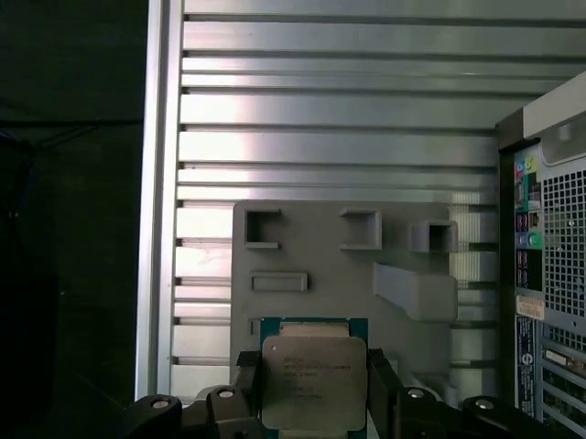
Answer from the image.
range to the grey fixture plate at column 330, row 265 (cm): 36.5
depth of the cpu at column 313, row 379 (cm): 14.8
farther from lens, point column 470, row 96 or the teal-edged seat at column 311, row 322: point column 470, row 96
